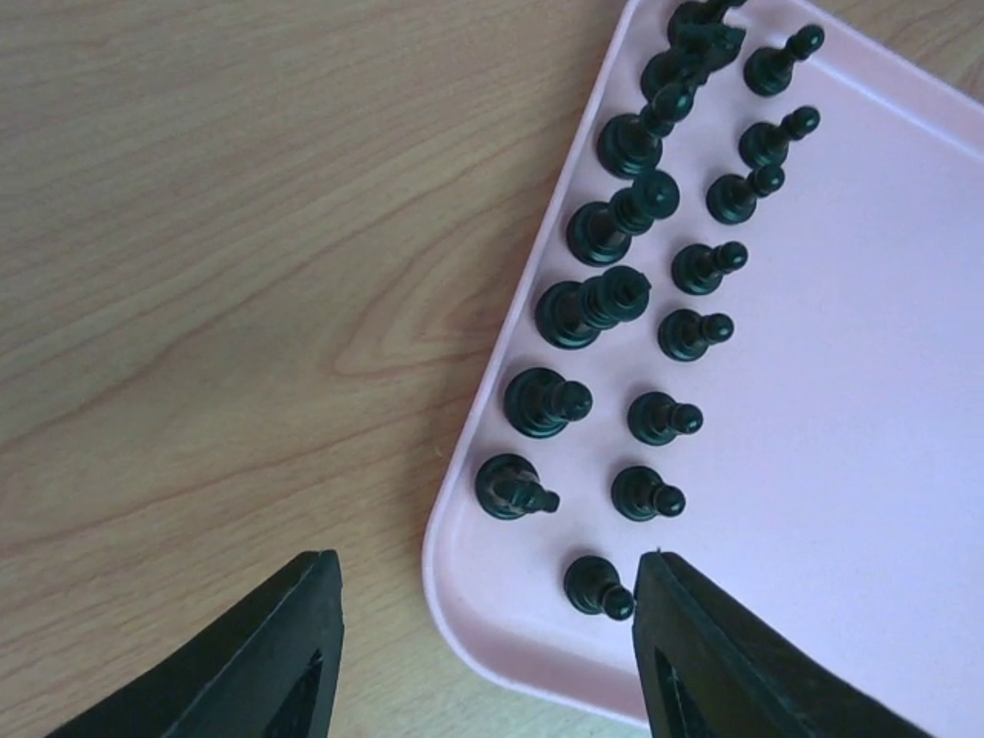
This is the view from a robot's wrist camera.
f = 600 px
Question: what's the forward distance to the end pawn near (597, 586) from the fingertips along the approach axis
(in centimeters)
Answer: Looks like 4.9cm.

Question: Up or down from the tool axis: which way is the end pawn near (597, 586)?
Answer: The gripper should go down.

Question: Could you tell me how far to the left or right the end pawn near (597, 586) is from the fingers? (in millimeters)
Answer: I'd say 29mm to the right.

